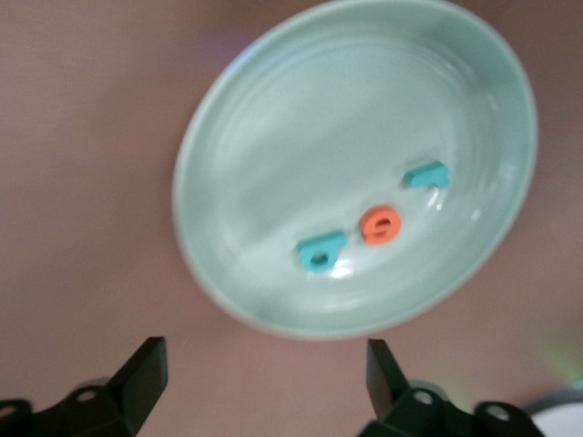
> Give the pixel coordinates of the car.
no car in this image
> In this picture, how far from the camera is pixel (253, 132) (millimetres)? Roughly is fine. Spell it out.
one hundred eighty-three millimetres
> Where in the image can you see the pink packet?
not visible
